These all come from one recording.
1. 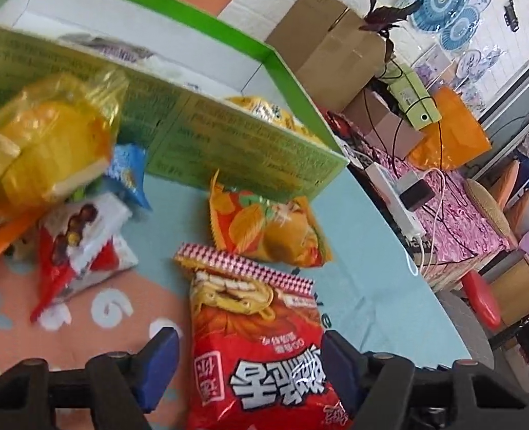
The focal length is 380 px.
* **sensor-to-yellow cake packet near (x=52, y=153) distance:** 10.2cm
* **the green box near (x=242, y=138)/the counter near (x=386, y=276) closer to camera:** The green box
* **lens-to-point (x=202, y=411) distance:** 13.3cm
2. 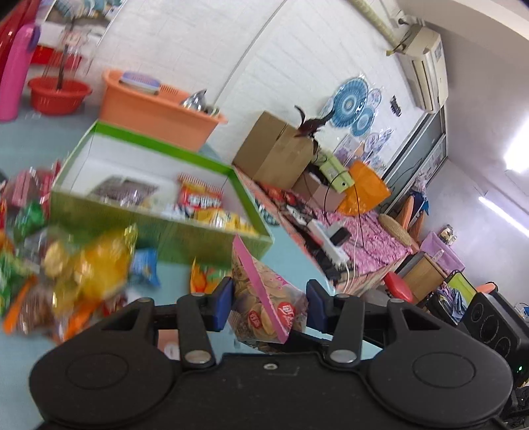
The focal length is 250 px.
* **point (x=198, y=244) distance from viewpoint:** 27.2cm
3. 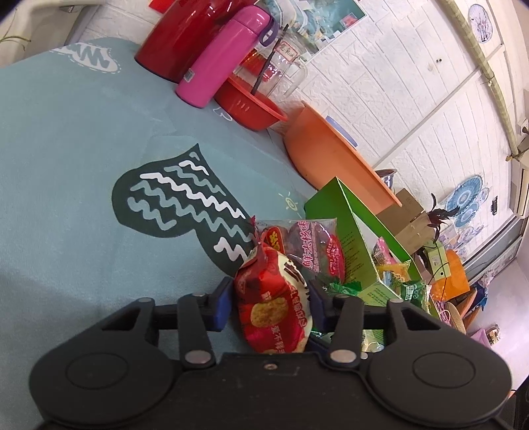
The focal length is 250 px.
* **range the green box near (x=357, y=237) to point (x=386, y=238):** 22.3cm
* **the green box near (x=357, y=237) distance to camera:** 24.4cm
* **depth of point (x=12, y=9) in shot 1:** 22.5cm
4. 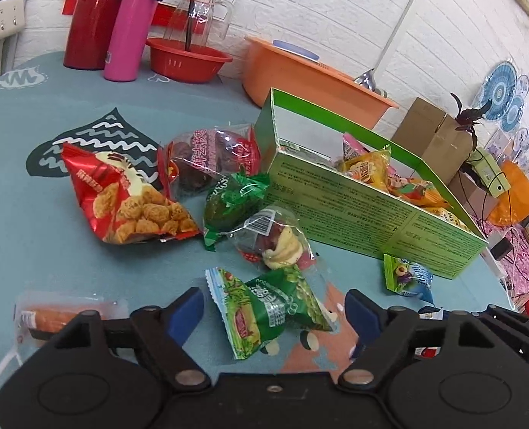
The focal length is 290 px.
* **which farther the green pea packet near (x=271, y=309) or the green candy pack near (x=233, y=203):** The green candy pack
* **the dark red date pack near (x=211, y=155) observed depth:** 22.0cm
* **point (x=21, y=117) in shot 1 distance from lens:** 9.4cm
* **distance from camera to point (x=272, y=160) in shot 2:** 89.1cm
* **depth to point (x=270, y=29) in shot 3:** 28.0cm
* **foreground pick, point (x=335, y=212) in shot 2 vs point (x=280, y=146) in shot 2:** Point (x=280, y=146) in shot 2
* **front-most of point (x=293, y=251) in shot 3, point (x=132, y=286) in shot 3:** Point (x=132, y=286) in shot 3
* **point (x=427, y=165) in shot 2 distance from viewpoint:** 257.8cm
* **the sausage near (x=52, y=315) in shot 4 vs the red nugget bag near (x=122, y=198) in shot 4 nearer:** The sausage
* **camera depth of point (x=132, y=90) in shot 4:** 37.3cm
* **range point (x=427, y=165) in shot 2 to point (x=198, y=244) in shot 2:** 318.0cm
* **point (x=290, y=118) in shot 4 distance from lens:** 38.0cm
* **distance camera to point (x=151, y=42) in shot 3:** 30.7cm
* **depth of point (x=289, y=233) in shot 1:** 23.8cm
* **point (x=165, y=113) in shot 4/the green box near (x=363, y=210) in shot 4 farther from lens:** Point (x=165, y=113) in shot 4
